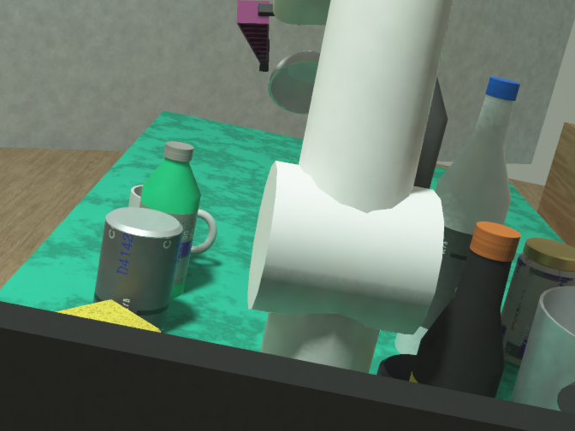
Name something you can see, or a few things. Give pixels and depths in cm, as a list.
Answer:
- bottle (471, 320): 57.2 cm
- can (139, 262): 79.1 cm

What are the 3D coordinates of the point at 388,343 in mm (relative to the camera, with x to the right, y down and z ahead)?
(110, 139, 930)

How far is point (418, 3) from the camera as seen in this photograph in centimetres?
52.2

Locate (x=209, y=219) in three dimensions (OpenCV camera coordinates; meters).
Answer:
(-0.092, 0.005, 1.004)

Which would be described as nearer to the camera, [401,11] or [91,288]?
[401,11]

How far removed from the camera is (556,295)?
0.860 meters

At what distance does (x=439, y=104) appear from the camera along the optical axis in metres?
0.964

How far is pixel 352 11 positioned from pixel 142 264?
360mm

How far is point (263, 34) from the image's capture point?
0.871 m

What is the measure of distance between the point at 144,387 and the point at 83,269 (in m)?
0.675

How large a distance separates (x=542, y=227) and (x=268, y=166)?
0.514m

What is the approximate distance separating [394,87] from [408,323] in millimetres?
153

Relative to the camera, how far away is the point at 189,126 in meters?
1.761

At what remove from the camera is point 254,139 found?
176.3cm

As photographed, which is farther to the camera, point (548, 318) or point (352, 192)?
point (548, 318)

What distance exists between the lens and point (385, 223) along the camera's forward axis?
21.21 inches

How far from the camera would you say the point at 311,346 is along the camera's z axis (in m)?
0.562

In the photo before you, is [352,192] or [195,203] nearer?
[352,192]
